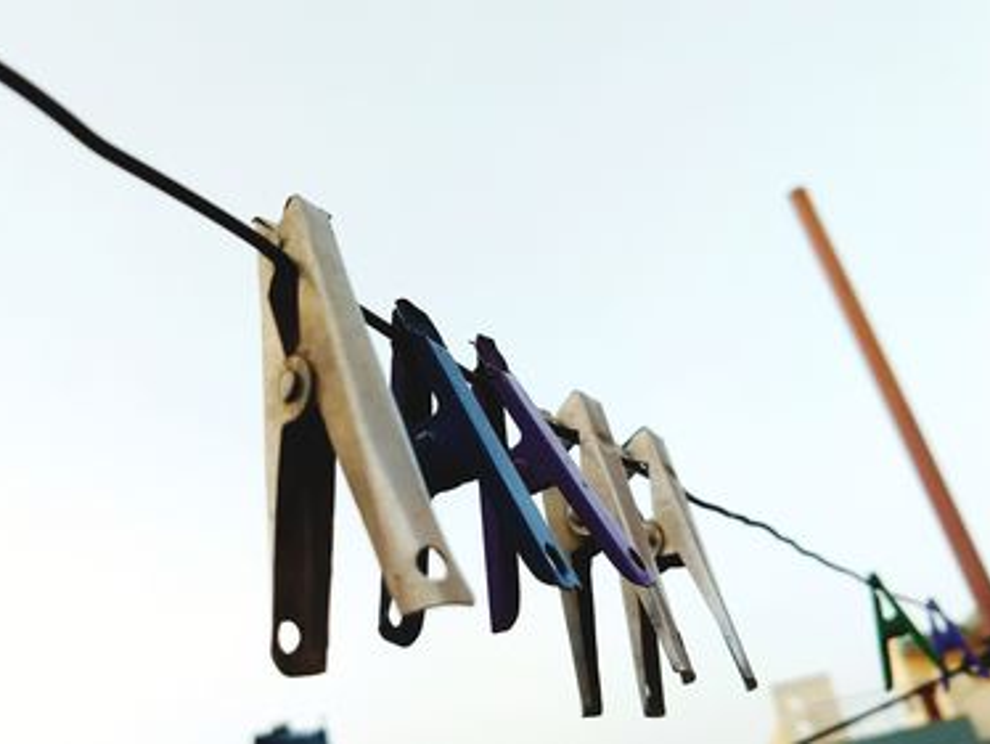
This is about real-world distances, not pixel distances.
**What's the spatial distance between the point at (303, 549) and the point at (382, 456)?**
2.6 centimetres

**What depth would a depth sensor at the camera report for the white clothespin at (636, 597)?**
The camera is 26.4 centimetres from the white clothespin at (636, 597).

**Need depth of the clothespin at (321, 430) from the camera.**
The depth is 17.6 centimetres.

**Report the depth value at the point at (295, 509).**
It's roughly 17.7 centimetres from the lens.

